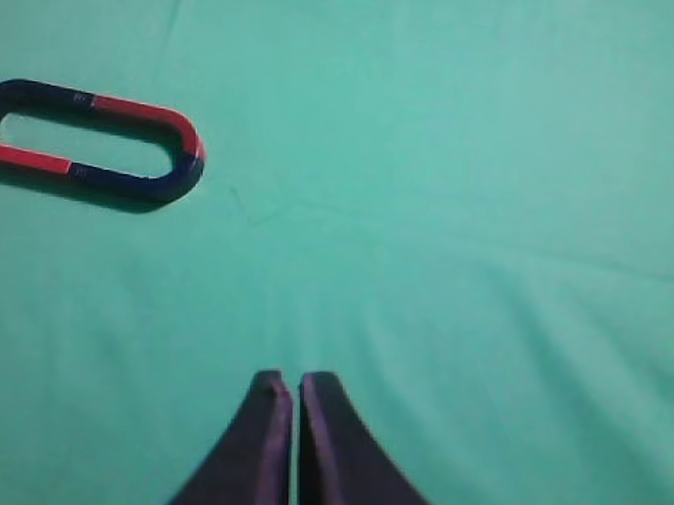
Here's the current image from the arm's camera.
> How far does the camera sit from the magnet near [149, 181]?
~45.6 cm
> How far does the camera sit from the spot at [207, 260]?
~45.5 cm
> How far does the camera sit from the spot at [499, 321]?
~44.0 cm
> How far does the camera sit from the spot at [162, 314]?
~44.5 cm
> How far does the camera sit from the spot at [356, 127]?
~47.7 cm
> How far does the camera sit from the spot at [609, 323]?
~43.8 cm
